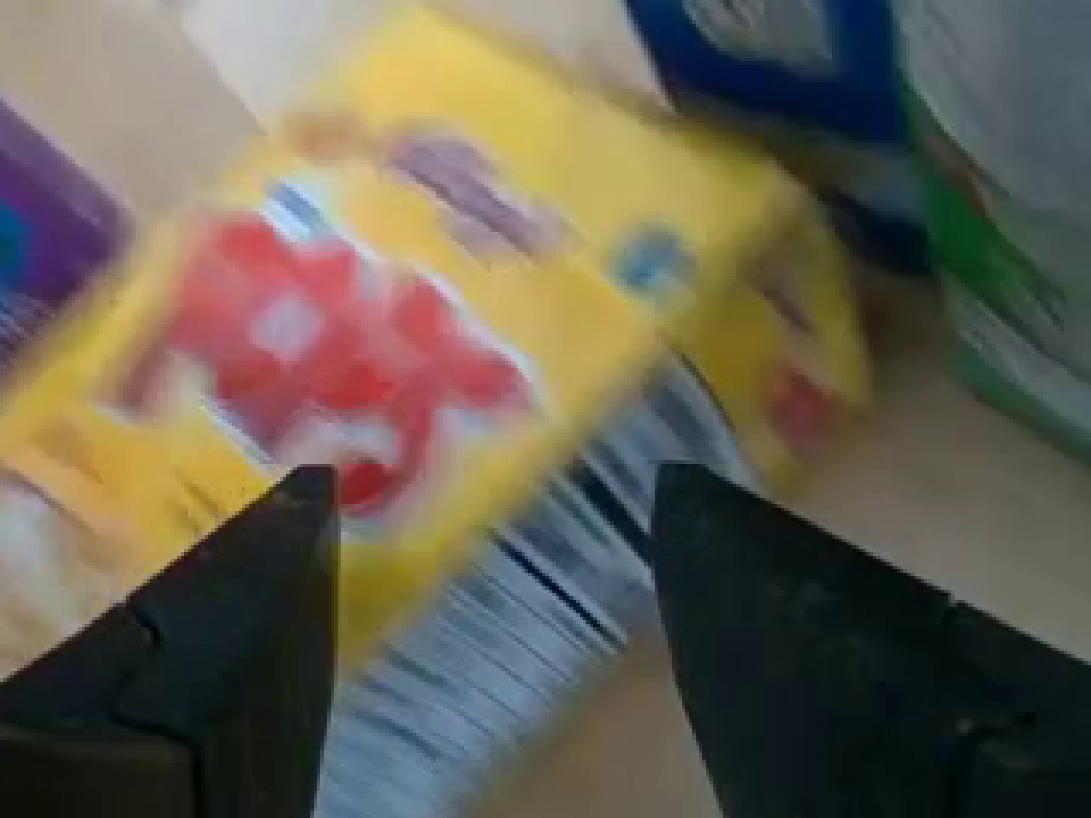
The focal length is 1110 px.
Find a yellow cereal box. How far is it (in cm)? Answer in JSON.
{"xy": [492, 301], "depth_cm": 12.5}
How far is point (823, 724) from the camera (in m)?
0.07
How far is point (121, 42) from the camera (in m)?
0.27
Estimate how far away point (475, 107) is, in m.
0.15
